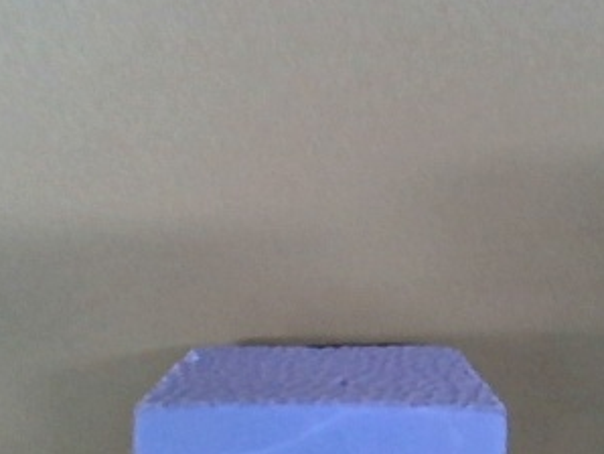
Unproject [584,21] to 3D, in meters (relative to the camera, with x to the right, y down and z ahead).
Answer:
(0.061, -0.045, 0.167)

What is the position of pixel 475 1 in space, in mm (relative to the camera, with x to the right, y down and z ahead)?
(37, -48, 168)

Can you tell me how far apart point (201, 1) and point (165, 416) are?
0.308ft

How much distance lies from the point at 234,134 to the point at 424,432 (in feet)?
0.28

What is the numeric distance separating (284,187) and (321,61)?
1.13 inches

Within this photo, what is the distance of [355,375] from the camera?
0.14 m

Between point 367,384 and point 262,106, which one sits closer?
point 367,384

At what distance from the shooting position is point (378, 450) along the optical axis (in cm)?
11.8

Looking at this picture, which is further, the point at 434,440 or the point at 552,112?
the point at 552,112

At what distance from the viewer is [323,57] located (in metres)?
0.17

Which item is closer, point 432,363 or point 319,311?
point 432,363

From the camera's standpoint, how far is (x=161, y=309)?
0.19 meters

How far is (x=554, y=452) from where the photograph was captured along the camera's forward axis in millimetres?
186

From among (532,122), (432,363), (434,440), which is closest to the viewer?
(434,440)

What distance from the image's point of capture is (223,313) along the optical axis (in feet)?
0.61

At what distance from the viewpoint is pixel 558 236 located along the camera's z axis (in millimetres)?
176

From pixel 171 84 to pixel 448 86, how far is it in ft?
0.20

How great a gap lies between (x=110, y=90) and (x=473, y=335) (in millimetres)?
99

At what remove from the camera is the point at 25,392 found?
194 mm

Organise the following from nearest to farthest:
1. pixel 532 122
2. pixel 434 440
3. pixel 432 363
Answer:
1. pixel 434 440
2. pixel 432 363
3. pixel 532 122

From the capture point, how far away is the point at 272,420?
4.64 inches

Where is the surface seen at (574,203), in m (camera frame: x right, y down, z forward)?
(0.062, -0.005, 0.174)
